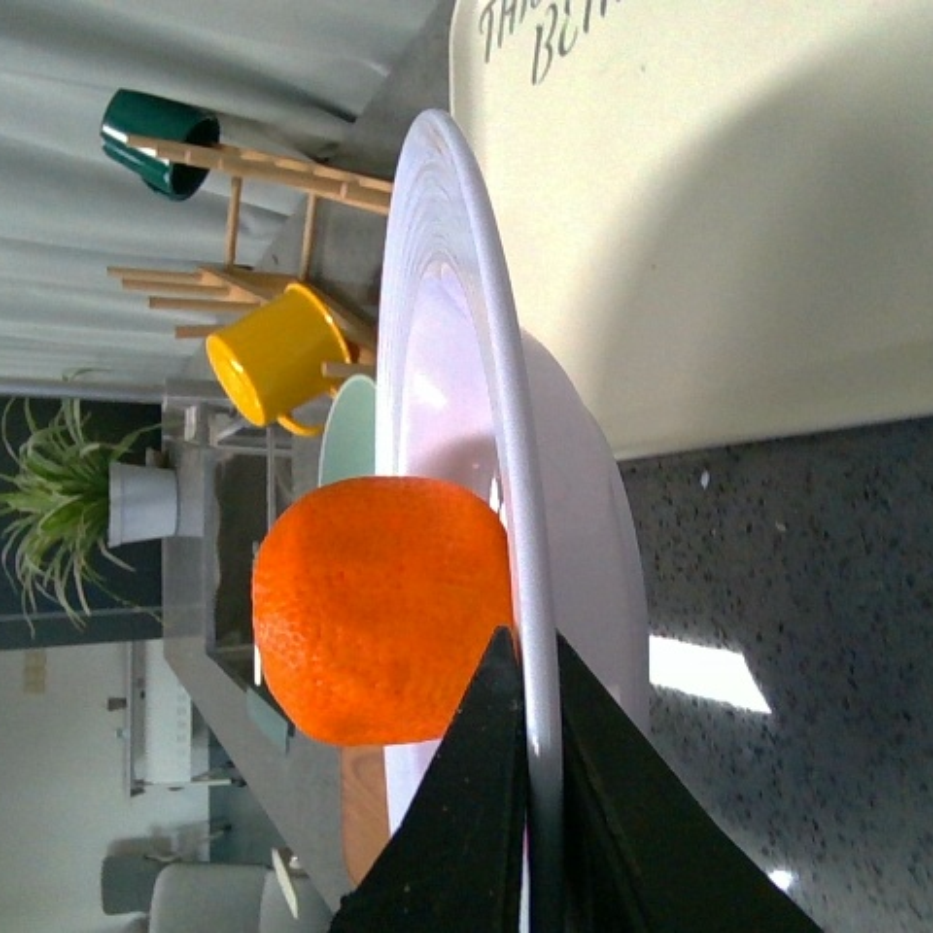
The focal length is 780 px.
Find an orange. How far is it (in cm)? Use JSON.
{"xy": [383, 572], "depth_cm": 15.6}
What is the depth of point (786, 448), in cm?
22.6
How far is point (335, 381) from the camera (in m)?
0.501
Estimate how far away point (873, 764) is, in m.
0.201
